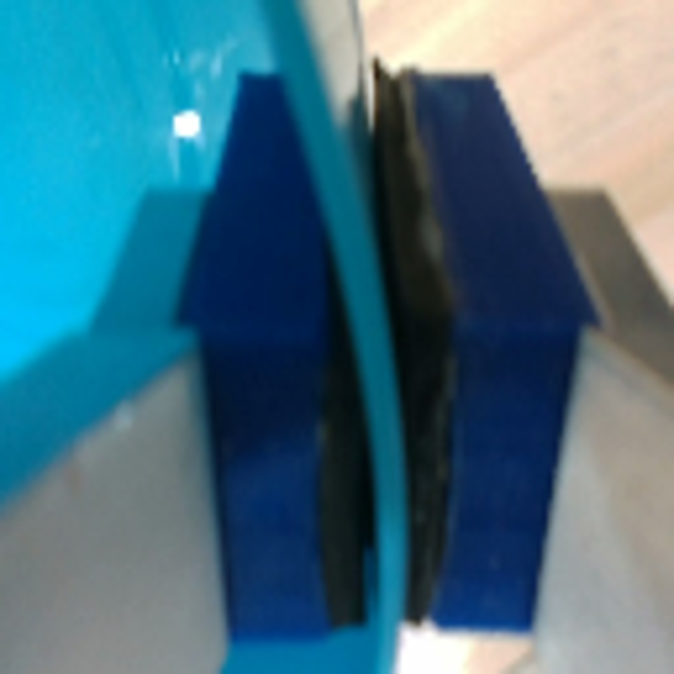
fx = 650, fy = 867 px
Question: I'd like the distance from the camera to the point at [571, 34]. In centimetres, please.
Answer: About 21.8 cm.

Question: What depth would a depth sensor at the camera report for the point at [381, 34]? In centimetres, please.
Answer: About 20.5 cm.

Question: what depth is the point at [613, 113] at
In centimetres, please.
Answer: About 23.4 cm.

